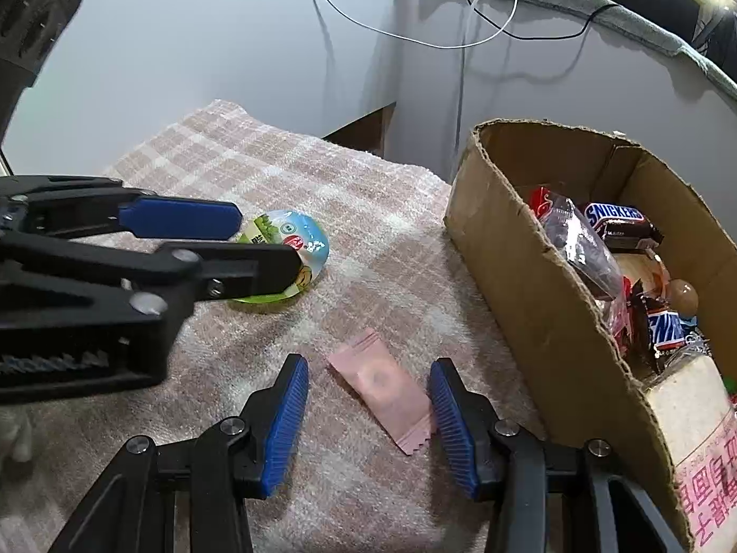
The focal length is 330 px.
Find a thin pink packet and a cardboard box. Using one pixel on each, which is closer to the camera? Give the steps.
Thin pink packet: pixel (400, 405), depth ~ 11.4 cm
Cardboard box: pixel (586, 392), depth ~ 7.7 cm
Depths: 7.7 < 11.4
Closer to the camera: cardboard box
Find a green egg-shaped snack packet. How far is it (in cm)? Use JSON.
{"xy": [291, 227], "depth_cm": 14.2}
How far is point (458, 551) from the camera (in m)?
0.08
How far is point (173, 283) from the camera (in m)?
0.07
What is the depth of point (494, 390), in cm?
12.0
